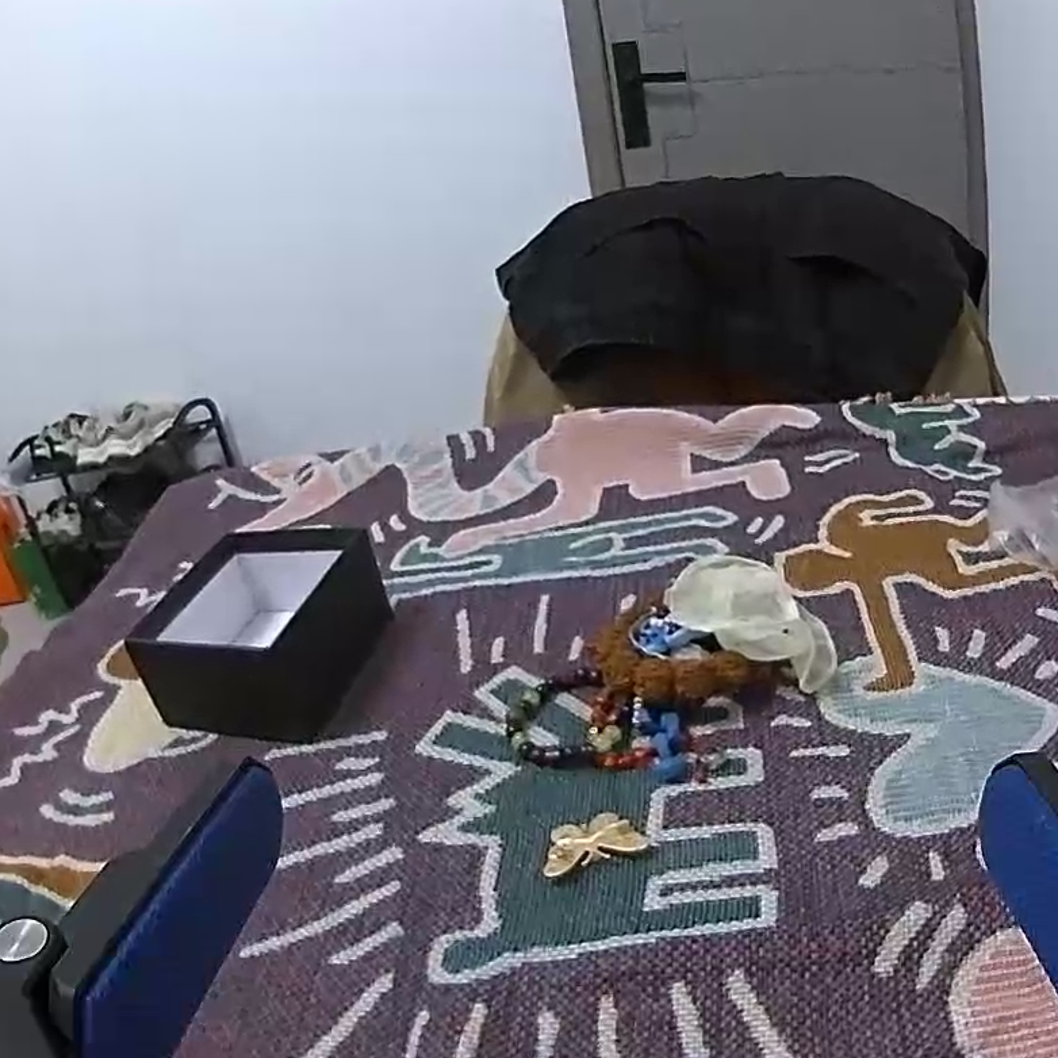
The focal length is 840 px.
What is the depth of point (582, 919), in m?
0.286
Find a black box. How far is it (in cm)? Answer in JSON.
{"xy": [317, 604], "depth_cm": 40.3}
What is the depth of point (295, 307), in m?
1.849
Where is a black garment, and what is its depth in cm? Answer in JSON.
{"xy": [798, 286], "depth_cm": 79.2}
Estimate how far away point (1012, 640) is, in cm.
38.9
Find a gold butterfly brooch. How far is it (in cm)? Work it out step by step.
Pixel: (610, 835)
Edge pixels: (548, 854), (635, 828)
Span in the image = sqrt((635 - 548)**2 + (854 - 828)**2) = 91 px
Actual span ~ 3.6 cm
Depth = focal length * actual span / span in the image = 840 * 3.6 / 91 = 33.2 cm
